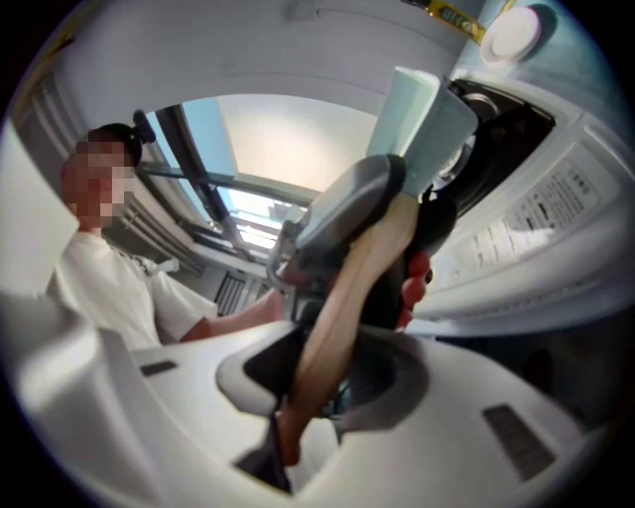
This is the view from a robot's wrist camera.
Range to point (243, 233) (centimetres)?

Estimated at 250.1 cm.

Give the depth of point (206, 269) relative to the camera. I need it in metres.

Roughly 4.641 m.

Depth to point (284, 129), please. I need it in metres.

It's roughly 0.856 m from the lens.

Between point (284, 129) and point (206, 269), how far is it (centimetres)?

555.1 cm

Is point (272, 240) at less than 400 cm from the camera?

Yes.

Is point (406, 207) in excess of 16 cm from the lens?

No.

